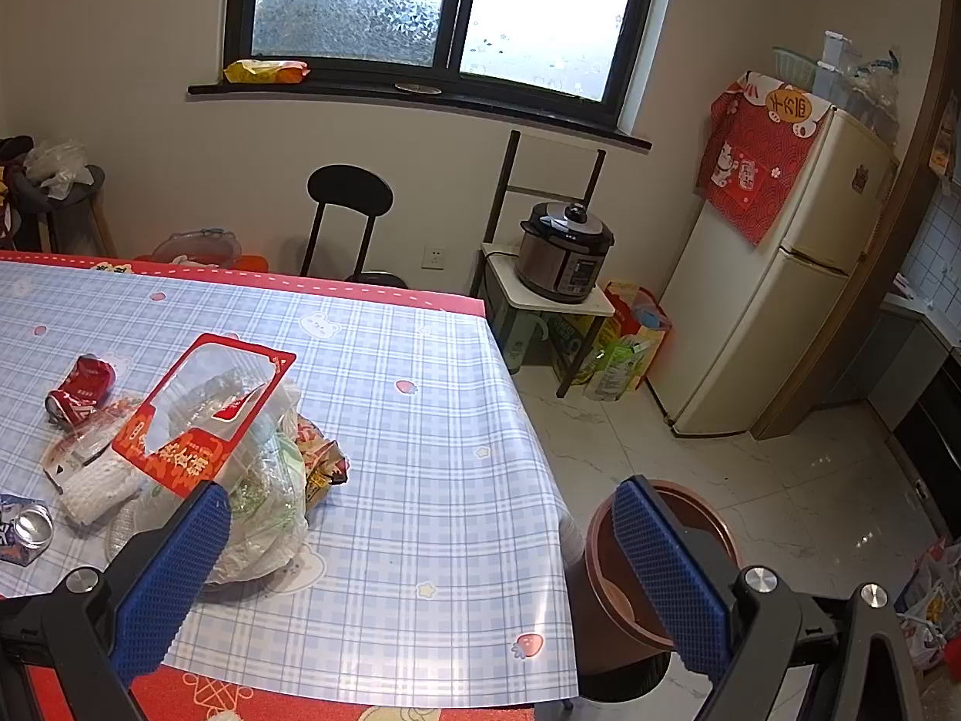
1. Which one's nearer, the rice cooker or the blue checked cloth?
the blue checked cloth
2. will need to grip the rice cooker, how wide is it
260 mm
